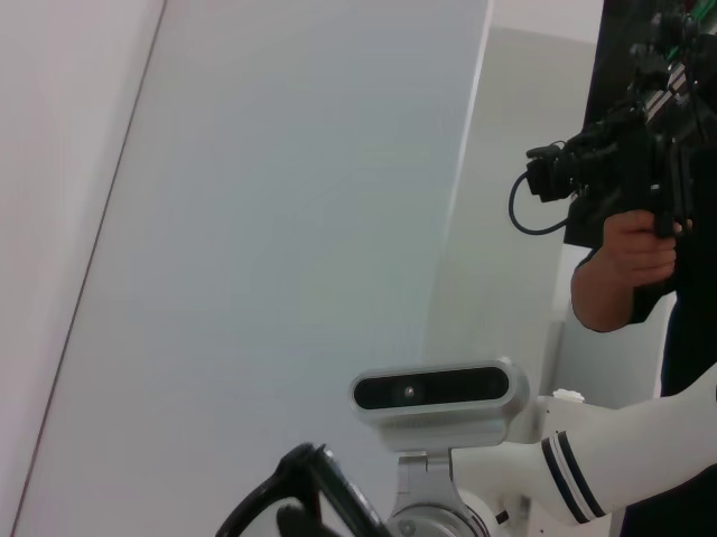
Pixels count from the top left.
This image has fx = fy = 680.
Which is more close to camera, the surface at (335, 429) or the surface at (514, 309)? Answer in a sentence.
Weighing the surface at (335, 429) against the surface at (514, 309) for camera distance, the nearer is the surface at (335, 429).
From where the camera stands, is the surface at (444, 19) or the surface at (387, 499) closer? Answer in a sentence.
Comparing how far the surface at (444, 19) and the surface at (387, 499) are from the camera, the nearer is the surface at (387, 499).
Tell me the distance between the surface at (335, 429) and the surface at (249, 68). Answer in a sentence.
The distance from the surface at (335, 429) to the surface at (249, 68) is 44.8 cm.
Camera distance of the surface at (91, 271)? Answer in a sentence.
From the viewpoint of this photo, the surface at (91, 271) is 79.9 cm away.
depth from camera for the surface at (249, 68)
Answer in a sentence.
In this image, the depth of the surface at (249, 68) is roughly 84.5 cm.
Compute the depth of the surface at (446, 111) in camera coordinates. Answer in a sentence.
From the viewpoint of this photo, the surface at (446, 111) is 81.3 cm away.
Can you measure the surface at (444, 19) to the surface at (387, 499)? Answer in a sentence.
Measured point to point, the surface at (444, 19) and the surface at (387, 499) are 56.7 cm apart.
